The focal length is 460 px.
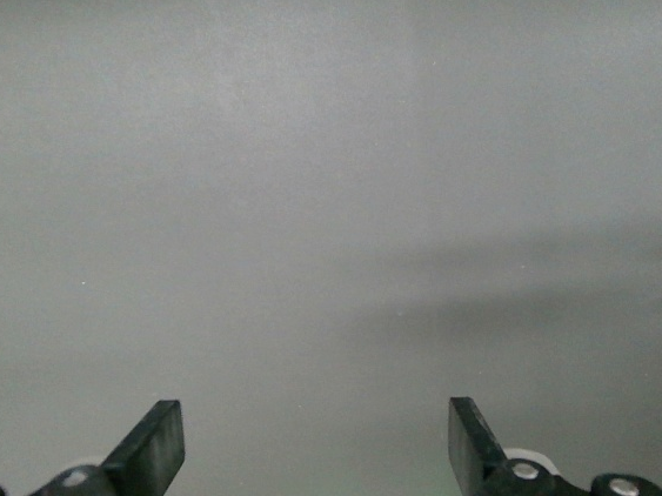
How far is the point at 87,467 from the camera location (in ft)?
0.368

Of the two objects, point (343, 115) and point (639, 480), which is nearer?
point (639, 480)

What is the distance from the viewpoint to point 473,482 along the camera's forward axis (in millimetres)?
120

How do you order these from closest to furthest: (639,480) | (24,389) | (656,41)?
(639,480), (656,41), (24,389)

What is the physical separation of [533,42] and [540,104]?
0.212 ft

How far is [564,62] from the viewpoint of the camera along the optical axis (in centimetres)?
48.7

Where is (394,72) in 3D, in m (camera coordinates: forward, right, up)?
(0.501, 0.070, 0.193)

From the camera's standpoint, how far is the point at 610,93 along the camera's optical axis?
1.608 ft

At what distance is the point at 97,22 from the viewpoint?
1.679 feet

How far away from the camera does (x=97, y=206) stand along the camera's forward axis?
0.557 meters

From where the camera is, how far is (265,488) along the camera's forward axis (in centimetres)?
63.0

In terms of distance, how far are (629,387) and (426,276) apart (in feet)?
0.992

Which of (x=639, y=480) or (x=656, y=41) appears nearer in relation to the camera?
(x=639, y=480)

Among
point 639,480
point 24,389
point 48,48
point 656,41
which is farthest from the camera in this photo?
point 24,389

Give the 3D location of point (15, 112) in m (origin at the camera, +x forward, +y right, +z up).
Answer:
(0.539, -0.365, 0.157)

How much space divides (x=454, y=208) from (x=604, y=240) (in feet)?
0.601

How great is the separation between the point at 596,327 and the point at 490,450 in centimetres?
52.4

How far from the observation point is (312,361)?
1.912 ft

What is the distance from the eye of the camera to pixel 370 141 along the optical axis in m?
0.519

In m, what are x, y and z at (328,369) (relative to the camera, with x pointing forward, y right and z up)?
(0.584, -0.003, -0.157)

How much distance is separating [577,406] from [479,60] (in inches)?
17.55

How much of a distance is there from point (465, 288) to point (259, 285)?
252 millimetres

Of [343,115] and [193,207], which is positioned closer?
[343,115]
